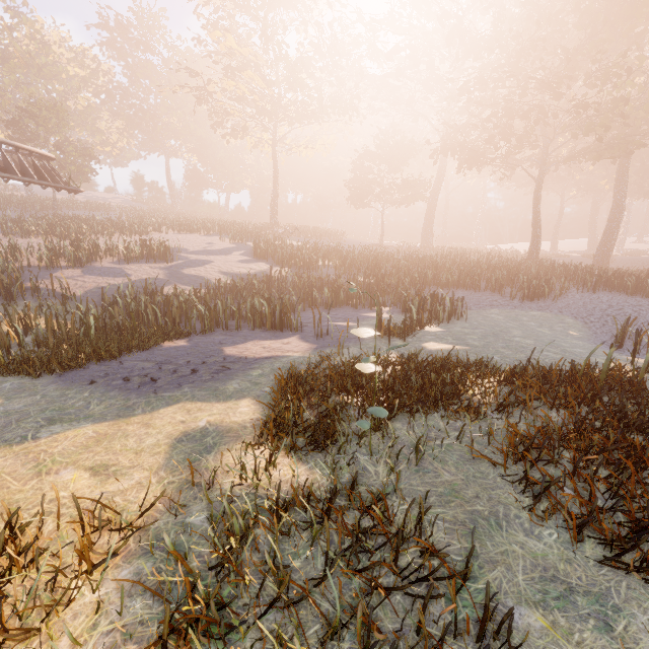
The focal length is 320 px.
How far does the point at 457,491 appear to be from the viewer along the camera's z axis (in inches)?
148

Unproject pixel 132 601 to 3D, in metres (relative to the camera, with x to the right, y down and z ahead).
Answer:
(-1.56, 2.25, 2.63)

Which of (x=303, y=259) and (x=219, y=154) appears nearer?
(x=303, y=259)

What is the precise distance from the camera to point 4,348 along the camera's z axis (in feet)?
30.9

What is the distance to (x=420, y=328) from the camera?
1159 centimetres

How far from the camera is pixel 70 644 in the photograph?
7.67 feet

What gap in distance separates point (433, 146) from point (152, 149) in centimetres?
5644

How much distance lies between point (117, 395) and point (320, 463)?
4403mm

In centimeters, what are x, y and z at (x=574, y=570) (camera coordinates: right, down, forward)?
(216, 212, 280)

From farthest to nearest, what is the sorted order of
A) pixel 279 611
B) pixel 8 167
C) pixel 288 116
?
pixel 288 116 → pixel 8 167 → pixel 279 611

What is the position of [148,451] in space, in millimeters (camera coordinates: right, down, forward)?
(-2442, 1766, 4504)

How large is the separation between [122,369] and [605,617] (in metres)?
8.74

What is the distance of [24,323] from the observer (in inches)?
417

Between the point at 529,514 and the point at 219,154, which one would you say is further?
the point at 219,154

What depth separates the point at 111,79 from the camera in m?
52.7

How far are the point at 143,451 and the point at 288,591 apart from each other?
3029mm

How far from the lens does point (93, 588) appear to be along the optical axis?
272cm

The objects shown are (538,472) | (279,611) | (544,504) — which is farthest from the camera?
(538,472)

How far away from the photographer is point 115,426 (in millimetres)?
5137

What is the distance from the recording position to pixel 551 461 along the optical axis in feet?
12.8

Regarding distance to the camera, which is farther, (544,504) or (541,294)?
(541,294)

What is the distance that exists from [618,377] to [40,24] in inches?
2684

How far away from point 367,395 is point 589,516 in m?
3.55
